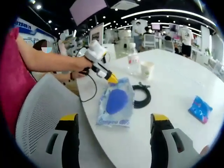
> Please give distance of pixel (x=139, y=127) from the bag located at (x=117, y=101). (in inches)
4.5
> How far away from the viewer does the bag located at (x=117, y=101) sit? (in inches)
10.0
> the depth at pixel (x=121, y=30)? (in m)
4.094
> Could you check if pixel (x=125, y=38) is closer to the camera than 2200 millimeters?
no
